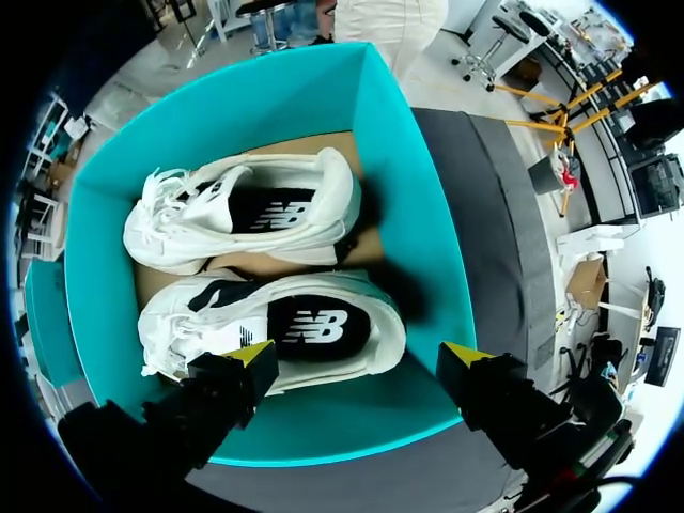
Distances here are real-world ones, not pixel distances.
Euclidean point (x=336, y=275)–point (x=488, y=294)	21.8cm.
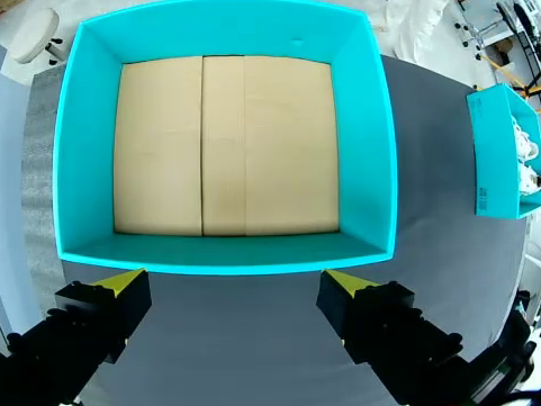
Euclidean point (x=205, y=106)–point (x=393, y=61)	38.4cm.
